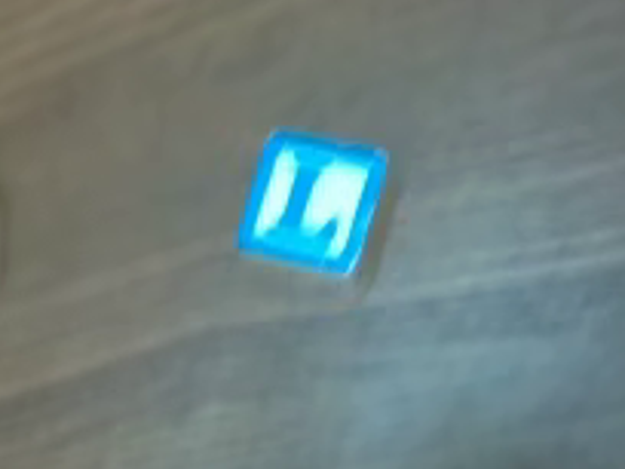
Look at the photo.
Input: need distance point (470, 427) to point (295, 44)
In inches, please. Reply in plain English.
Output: Looks like 4.6 inches.
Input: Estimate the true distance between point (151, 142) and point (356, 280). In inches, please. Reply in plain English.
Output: I get 2.9 inches.
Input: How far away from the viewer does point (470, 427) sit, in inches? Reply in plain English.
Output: The camera is 10.2 inches from point (470, 427).
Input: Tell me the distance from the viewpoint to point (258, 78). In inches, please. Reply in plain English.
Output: About 11.4 inches.
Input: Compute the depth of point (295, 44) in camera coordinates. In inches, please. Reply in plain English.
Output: 11.4 inches from the camera.
